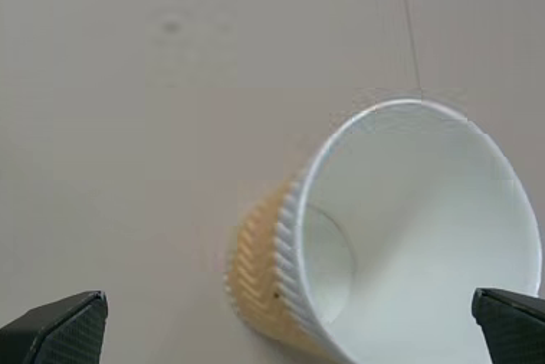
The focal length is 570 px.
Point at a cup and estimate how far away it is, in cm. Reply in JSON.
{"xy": [397, 249], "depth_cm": 20.8}
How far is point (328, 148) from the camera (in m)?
0.154
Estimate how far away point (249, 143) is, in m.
0.234
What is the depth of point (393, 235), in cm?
20.9
